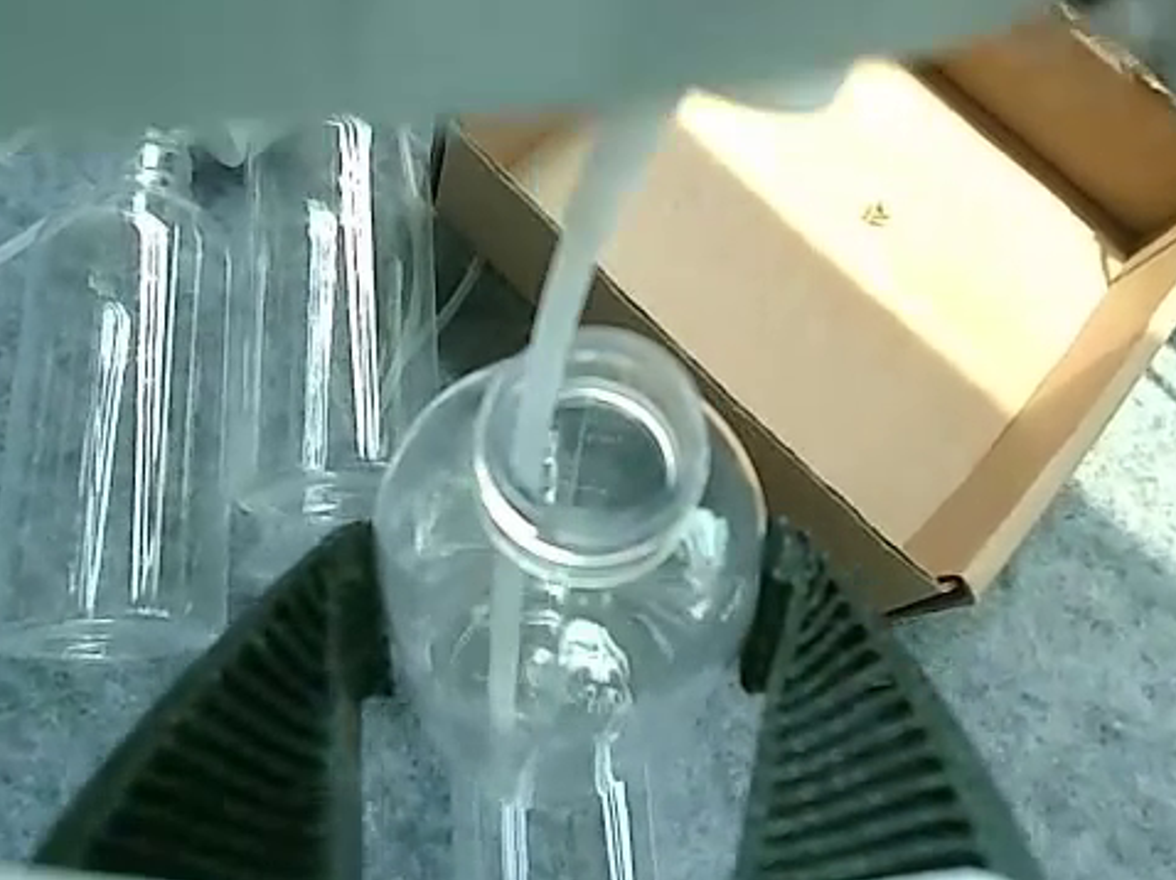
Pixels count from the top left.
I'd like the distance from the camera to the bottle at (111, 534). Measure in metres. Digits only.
0.233
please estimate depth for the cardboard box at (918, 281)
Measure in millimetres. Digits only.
300
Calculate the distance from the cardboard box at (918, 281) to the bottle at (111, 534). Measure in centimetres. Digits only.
20.8
